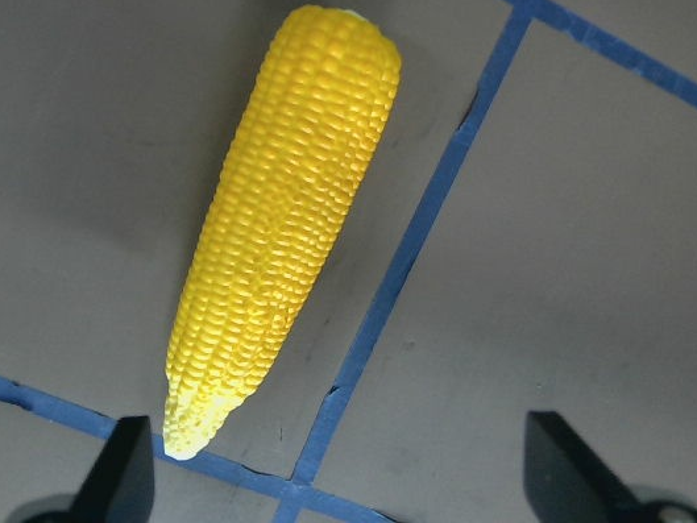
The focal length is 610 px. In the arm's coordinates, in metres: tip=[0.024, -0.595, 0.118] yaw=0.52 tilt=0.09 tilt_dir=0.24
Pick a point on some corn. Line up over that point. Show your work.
Corn: at (322, 100)
Where the gripper would land: (294, 311)
Offset right in the picture ≈ 0.006 m
Offset up in the picture ≈ 0.087 m
Picture right, in the arm's axes = (cos(yaw), sin(yaw)) = (cos(0.52), sin(0.52)) = (0.868, 0.497)
Picture up, in the arm's axes = (-sin(yaw), cos(yaw)) = (-0.497, 0.868)
Move = offset right × picture right + offset up × picture up = 0.006 × (0.868, 0.497) + 0.087 × (-0.497, 0.868) = (-0.038, 0.078) m
Goal = tip + move = (0.024, -0.595) + (-0.038, 0.078) = (-0.014, -0.517) m
Distance to move = √((-0.038)² + 0.078²) = 0.087 m
Lined up to begin with (within 0.02 m)? 0.087 ≥ 0.02, so no
